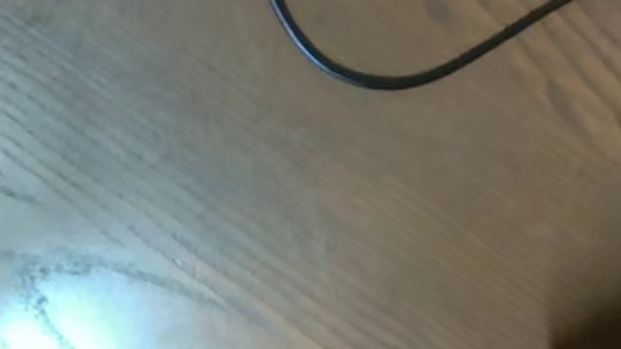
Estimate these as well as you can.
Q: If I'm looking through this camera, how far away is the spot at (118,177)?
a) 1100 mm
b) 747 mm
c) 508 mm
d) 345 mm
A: d
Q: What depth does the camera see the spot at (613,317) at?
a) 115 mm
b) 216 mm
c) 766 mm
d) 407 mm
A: d
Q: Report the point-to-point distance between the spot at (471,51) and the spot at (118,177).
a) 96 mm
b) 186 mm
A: b
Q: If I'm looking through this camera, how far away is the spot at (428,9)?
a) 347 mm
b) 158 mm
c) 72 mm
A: a
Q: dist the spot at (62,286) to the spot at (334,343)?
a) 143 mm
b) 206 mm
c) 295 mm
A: a
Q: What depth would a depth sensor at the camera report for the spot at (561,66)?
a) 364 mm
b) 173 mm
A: a
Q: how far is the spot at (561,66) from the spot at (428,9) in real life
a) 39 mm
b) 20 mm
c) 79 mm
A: c
